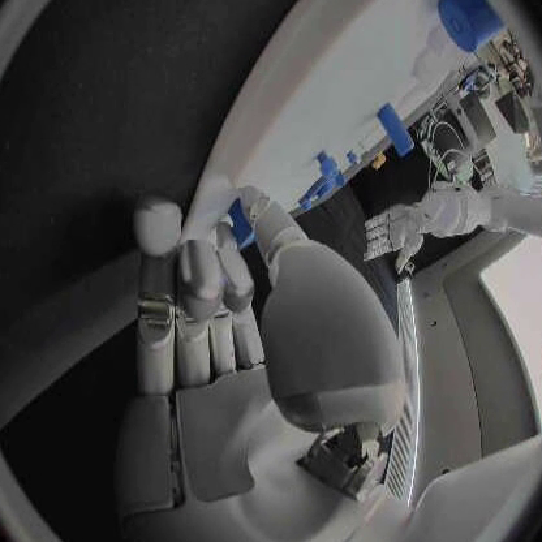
How far away from the viewer does pixel (149, 373) sit, in millimetres? 68 mm.
Could you work out the distance between pixel (149, 373) and pixel (188, 181), in millimetres? 82 mm.
Determine whether pixel (145, 121) is positioned farther from the camera than pixel (163, 396). (yes/no) No.
Find the distance between pixel (211, 232) and the camera. Measure in millimetres. 144 mm.
Along the viewing direction, how far away is pixel (323, 224), in millimetres? 1275 mm.
Note to self: check how much farther pixel (188, 181) is from the camera than pixel (240, 123). Measure in millimetres. 21 mm.
Quick check: how far is pixel (323, 224) from pixel (145, 121), in millimetres? 1333 mm.
